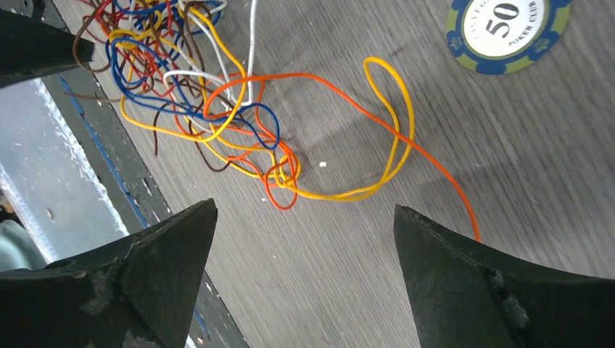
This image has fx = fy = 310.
**From this vantage point, how far off is the point at 259,178 in mm? A rough figure will do.**
226mm

**The point at 106,204 is how far from the camera in mm? A rough figure will do.**
383mm

**What depth does the camera see the point at 495,165 at in mm? A rough figure will do.**
140mm

